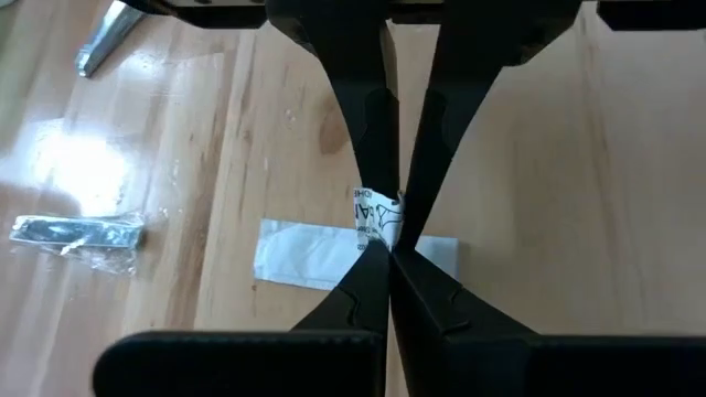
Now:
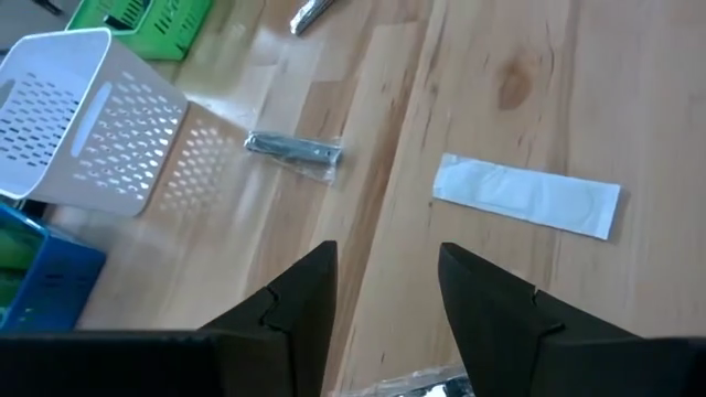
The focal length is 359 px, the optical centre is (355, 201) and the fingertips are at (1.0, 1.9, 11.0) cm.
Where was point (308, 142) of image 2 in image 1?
[98, 224]
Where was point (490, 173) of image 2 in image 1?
[317, 239]
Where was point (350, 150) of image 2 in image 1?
[155, 226]
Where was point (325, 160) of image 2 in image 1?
[123, 245]
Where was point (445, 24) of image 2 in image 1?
[254, 57]
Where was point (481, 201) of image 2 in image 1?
[310, 277]
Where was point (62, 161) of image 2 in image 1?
out of view
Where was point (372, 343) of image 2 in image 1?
out of view
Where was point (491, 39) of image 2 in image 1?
[305, 69]
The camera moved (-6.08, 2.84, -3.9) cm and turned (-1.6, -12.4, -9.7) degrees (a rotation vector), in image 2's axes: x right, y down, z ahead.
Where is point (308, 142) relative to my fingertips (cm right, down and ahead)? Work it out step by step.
Same point in image 1: (98, 224)
Lens distortion: small
With the camera's turn undone = (98, 224) rotated by (1.6, 12.4, 9.7) degrees = (201, 179)
Parallax in x = 201 - 308 = -107 px
Pixels from centre = 201 - 355 = -154 px
Depth = (focal length * move right - pixels from centre * move ahead) / parallax = (359 * (-6.08) - (-154) * (-3.9)) / (-107) = (-2182.72 - 600.6) / (-107) = -2783.32 / (-107) = 26.0 cm
Right of the camera = (x - centre x) * depth / focal length = (308 - 355) * 26.0 / 359 = -3.4 cm
Down from the camera = (y - centre y) * depth / focal length = (142 - 201) * 26.0 / 359 = -4.3 cm
From the fingertips = (right, down, depth) - fingertips = (-3.4, -4.3, 26.0) - (1.0, 1.9, 11.0) = (-4.4, -6.2, 15.0) cm
Between the fingers? no
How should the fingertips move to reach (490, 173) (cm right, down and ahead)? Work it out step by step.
Same point in image 1: (317, 239)
Lens distortion: small
With the camera's turn undone = (317, 239) rotated by (1.6, 12.4, 9.7) degrees = (390, 229)
Parallax in x = 390 - 490 = -100 px
Pixels from centre = 390 - 355 = 35 px
Depth = (focal length * move right - pixels from centre * move ahead) / parallax = (359 * (-6.08) - 35 * (-3.9)) / (-100) = (-2182.72 - (-136.5)) / (-100) = -2046.22 / (-100) = 20.5 cm
Right of the camera = (x - centre x) * depth / focal length = (490 - 355) * 20.5 / 359 = 7.7 cm
Down from the camera = (y - centre y) * depth / focal length = (173 - 201) * 20.5 / 359 = -1.6 cm
From the fingertips = (right, down, depth) - fingertips = (7.7, -1.6, 20.5) - (1.0, 1.9, 11.0) = (6.7, -3.5, 9.5) cm
Between the fingers? no
